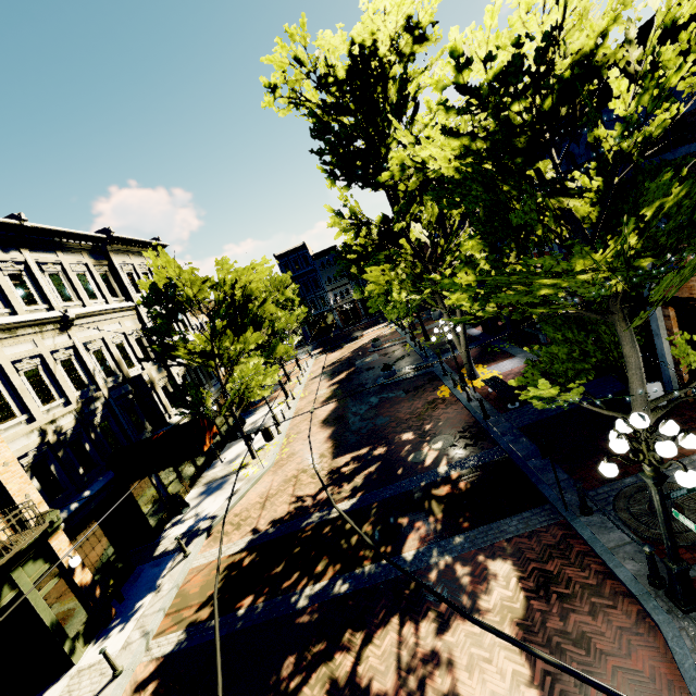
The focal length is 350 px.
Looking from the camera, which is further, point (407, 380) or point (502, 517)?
point (407, 380)

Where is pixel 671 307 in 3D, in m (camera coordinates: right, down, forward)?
(9.10, -1.15, 9.79)

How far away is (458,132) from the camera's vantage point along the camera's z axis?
5527 mm

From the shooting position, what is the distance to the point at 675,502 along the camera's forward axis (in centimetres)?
766

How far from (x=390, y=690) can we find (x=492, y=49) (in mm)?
11113

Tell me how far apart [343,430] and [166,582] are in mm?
9635

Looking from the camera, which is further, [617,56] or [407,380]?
[407,380]

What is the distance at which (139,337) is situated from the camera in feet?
64.0

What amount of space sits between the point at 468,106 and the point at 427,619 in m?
10.0

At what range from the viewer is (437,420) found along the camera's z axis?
1559 centimetres

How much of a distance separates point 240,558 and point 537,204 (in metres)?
13.3

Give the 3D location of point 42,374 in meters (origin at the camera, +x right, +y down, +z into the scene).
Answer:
(-11.53, 1.01, 13.15)

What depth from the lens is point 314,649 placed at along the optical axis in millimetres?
7879

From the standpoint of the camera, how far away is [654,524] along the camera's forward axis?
740cm

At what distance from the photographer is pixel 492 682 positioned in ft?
20.0

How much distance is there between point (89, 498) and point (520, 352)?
2026cm

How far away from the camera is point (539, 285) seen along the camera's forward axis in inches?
246

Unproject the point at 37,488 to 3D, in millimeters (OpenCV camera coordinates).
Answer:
(-10218, 4635, 11453)

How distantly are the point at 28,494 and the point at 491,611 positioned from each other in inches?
511

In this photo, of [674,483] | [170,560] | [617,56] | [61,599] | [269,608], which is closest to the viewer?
[617,56]

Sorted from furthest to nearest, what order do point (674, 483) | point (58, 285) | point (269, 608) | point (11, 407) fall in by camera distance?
1. point (58, 285)
2. point (11, 407)
3. point (269, 608)
4. point (674, 483)

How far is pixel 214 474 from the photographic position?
63.5ft
